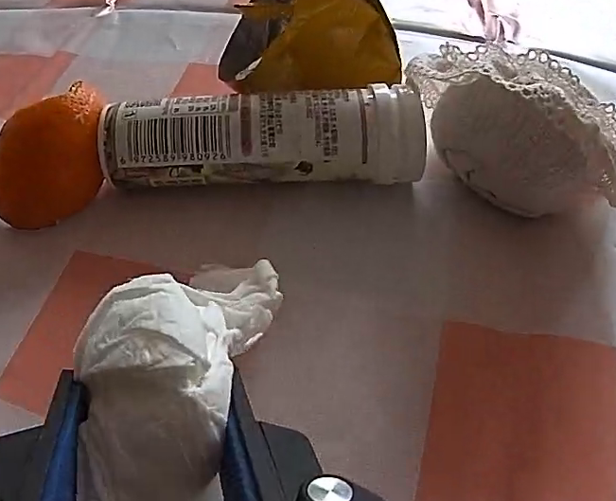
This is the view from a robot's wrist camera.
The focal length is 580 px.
point (212, 148) observed depth	0.173 m.
shallower of point (330, 411) and point (176, 85)	Point (330, 411).
line length point (330, 411) to point (212, 148)	0.085 m.
point (126, 165) camera range	0.175 m.
